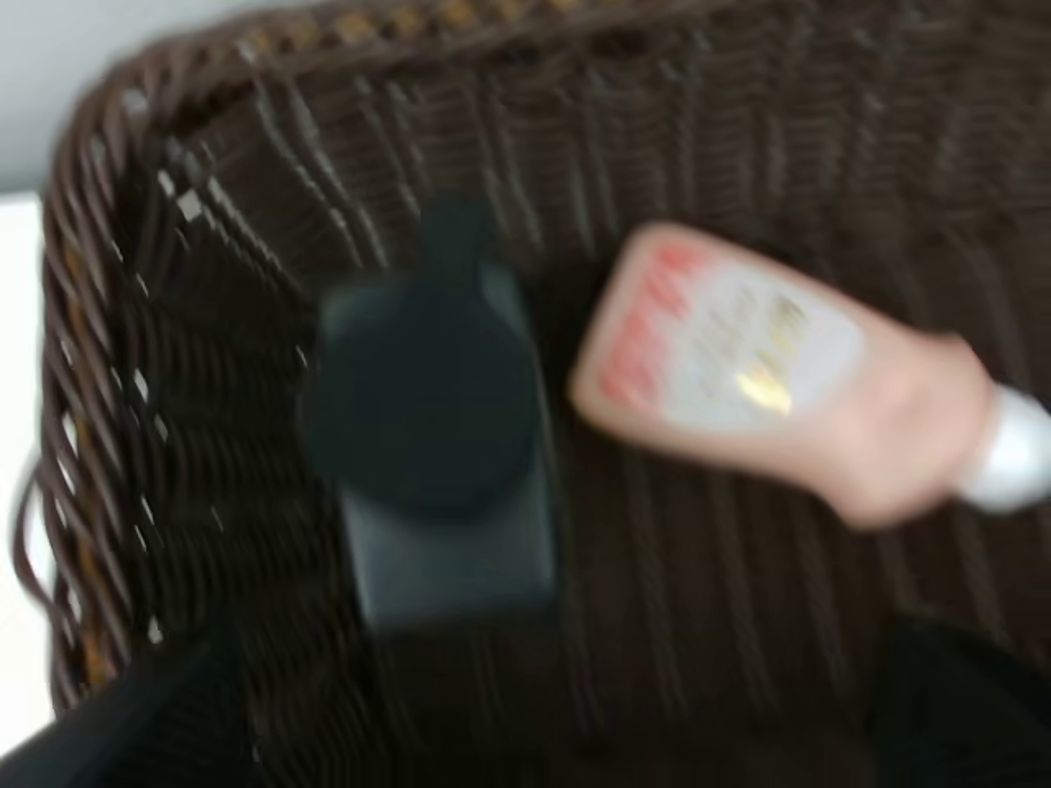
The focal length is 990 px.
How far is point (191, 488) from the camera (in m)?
0.19
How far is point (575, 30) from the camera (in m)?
0.18
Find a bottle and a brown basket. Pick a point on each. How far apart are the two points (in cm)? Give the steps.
Bottle: pixel (725, 360), depth ~ 20.9 cm
Brown basket: pixel (250, 164), depth ~ 20.3 cm
Offset in the image plane ~ 10.5 cm
Depth offset = 20.9 - 20.3 = 0.6 cm
Straight-line distance = sqrt(offset in the image plane**2 + depth offset**2) = sqrt(10.5**2 + 0.6**2) = 10.5 cm
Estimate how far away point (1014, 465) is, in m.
0.22
